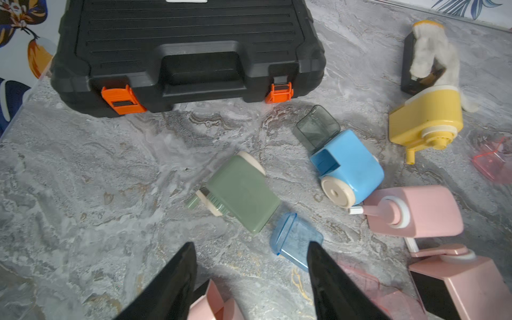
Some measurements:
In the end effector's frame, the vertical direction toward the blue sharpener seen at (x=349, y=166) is down.
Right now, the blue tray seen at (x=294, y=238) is 15.2 cm from the gripper tips.
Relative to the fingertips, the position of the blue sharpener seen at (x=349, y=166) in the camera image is higher.
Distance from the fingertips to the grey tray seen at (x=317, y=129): 25.2 cm.
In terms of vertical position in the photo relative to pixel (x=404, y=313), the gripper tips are further up.
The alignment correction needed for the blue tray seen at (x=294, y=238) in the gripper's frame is 5.3 cm to the right and 10.7 cm down.
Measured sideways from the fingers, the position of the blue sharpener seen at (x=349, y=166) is 12.6 cm to the right.
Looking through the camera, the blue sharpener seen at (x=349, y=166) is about 23.3 cm away.
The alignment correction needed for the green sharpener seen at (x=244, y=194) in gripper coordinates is 0.9 cm to the left and 4.9 cm down.
